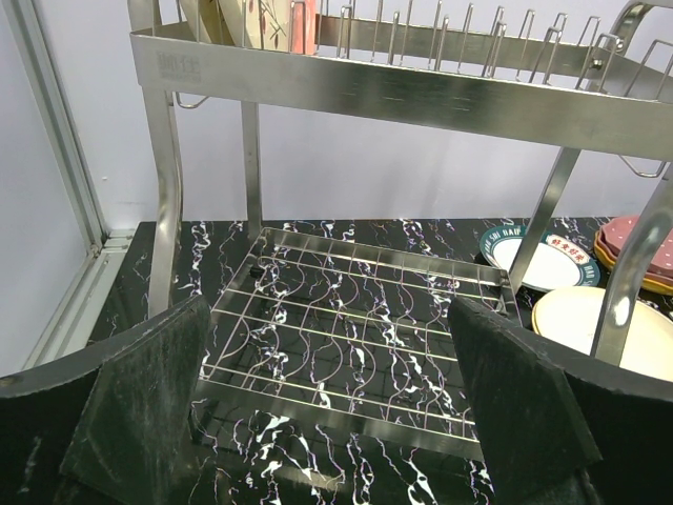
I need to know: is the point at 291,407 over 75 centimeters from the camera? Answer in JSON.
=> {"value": false}
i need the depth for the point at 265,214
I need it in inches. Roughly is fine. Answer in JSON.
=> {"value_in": 31}
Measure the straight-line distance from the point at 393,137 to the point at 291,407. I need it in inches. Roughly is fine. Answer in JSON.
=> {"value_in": 20}
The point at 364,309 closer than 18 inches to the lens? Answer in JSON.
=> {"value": false}
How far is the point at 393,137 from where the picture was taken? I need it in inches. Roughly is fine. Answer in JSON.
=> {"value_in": 28}
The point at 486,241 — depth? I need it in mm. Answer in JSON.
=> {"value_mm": 753}
